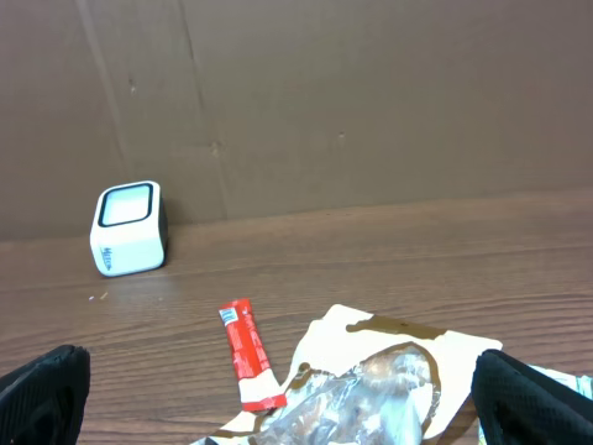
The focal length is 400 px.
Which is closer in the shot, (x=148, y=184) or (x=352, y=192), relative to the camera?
(x=148, y=184)

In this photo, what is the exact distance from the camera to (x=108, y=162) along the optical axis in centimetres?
63.0

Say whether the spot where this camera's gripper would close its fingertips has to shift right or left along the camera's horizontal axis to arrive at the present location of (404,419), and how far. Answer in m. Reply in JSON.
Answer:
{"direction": "right", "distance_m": 0.072}

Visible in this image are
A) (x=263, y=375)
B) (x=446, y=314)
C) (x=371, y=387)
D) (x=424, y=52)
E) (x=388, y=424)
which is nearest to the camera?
(x=388, y=424)

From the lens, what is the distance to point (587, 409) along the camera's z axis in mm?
65

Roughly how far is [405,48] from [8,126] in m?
0.614

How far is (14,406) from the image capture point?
69 mm

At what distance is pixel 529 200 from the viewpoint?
576mm

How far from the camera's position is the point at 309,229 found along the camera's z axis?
588 millimetres

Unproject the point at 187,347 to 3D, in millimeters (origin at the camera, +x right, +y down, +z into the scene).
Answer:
(-106, 122, 387)

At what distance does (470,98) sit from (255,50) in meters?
0.305

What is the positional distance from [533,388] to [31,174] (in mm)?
759

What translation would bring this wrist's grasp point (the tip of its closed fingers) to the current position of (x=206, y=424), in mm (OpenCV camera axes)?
(-65, 121, 210)

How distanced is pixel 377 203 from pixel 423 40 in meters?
0.237

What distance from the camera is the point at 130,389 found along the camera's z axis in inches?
13.59

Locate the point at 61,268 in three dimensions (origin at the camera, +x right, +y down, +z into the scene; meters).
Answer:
(-0.345, 0.068, 0.574)

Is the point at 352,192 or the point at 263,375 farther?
the point at 352,192

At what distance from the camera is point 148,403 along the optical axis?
1.078 ft

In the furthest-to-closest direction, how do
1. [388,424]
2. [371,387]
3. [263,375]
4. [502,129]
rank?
[502,129] > [263,375] > [371,387] > [388,424]

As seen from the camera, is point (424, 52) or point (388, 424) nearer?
point (388, 424)

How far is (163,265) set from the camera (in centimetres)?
54.2

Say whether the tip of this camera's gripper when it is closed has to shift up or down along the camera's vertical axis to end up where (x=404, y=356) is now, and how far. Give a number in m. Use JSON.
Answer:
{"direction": "down", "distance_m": 0.063}

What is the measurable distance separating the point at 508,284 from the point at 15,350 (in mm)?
518

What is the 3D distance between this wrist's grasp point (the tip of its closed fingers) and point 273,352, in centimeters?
28.4

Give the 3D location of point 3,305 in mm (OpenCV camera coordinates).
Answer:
(-376, 107, 497)

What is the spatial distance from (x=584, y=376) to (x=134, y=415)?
349mm

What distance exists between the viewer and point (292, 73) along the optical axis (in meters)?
0.558
